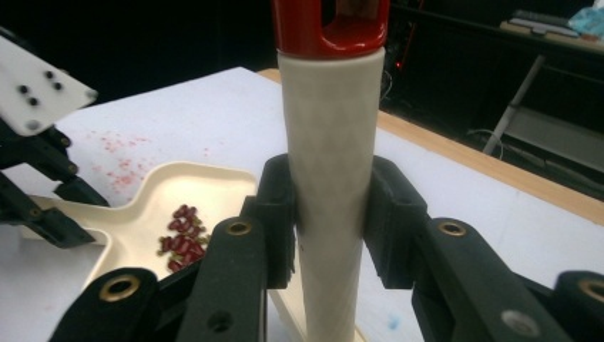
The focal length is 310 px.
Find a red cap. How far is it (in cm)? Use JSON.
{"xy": [353, 36], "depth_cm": 6.4}
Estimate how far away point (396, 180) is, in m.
0.09
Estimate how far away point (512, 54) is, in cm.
135.3
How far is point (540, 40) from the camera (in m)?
0.86
